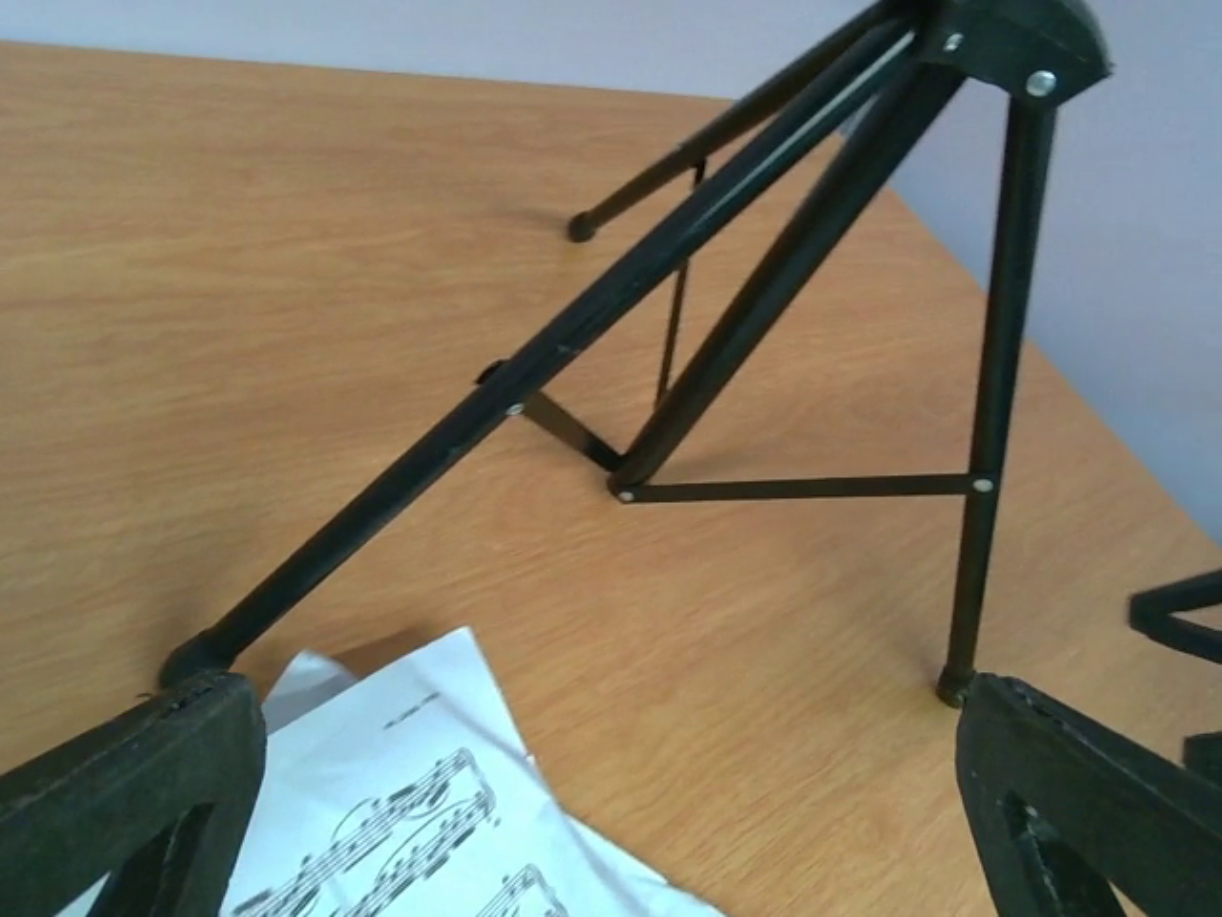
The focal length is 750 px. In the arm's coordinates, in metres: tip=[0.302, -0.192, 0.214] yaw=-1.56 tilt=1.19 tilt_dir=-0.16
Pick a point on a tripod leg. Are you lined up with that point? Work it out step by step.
Tripod leg: at (1028, 134)
Spot straight below the gripper: below the picture
Error right in the picture ≈ 0.108 m
Error up in the picture ≈ 0.165 m
Picture right, in the arm's axes = (cos(yaw), sin(yaw)) = (cos(-1.56), sin(-1.56)) = (0.011, -1.000)
Picture up, in the arm's axes = (-sin(yaw), cos(yaw)) = (1.000, 0.011)
Move = error right · picture right + error up · picture up = 0.108 · (0.011, -1.000) + 0.165 · (1.000, 0.011) = (0.166, -0.106) m
Goal = tip + move = (0.302, -0.192) + (0.166, -0.106) = (0.468, -0.298) m
Distance to move = √(0.166² + (-0.106)²) = 0.197 m
Lined up (within 0.02 m)? 0.197 ≥ 0.02, so no
